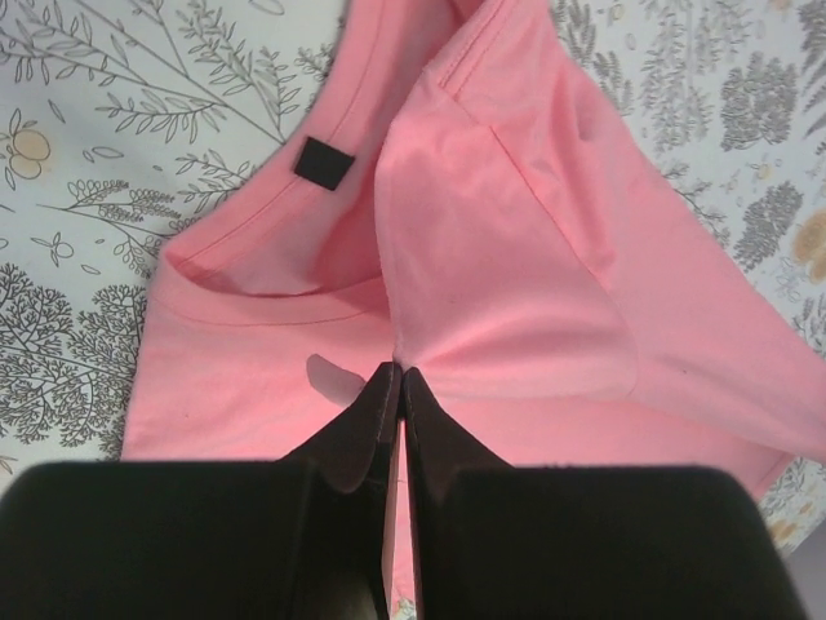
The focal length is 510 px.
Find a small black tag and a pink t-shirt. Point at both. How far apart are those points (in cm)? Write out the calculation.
Small black tag: pixel (323, 164), depth ≈ 20.2 cm
Pink t-shirt: pixel (509, 252), depth ≈ 25.6 cm
Offset across the image ≈ 9.0 cm
Depth offset = 25.6 - 20.2 = 5.4 cm
Distance = √(offset across the image² + depth offset²) = √(9.0² + 5.4²) = 10.5 cm
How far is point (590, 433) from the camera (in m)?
0.359
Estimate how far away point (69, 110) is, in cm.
16.5
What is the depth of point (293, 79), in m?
0.189
